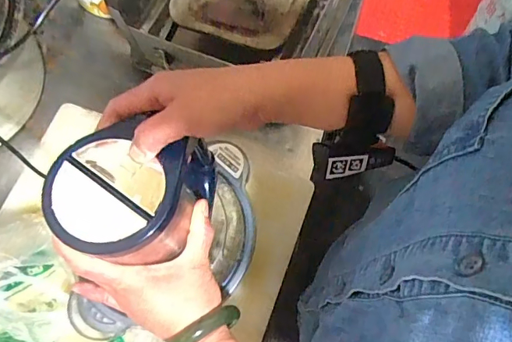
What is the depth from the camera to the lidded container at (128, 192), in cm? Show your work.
Edge pixels: (41, 191), (216, 189)
True span across the line of sight ~ 15.1 cm
Span in the image = sqrt((216 - 41)**2 + (191 - 189)**2) = 175 px
Focal length ~ 450 px
Depth = focal length * true span / span in the image = 450 * 15.1 / 175 = 38.8 cm
